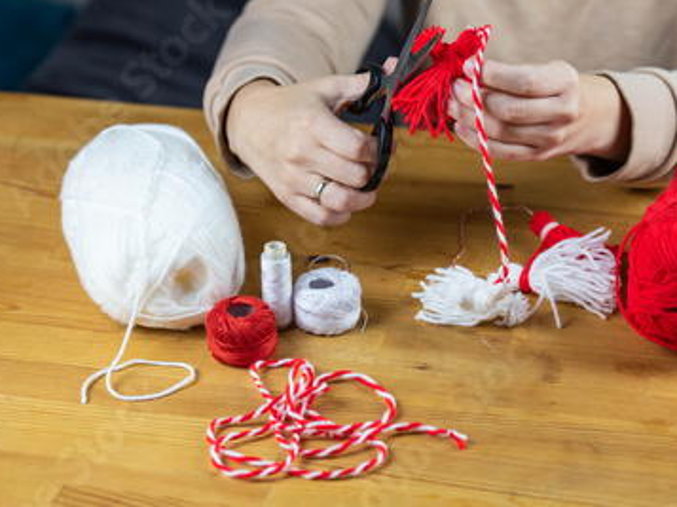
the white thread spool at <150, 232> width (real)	120 mm
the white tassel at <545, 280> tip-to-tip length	146 mm
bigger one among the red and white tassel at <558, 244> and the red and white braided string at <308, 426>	the red and white tassel
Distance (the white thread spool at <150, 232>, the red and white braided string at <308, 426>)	178 mm
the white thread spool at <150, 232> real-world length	190 mm
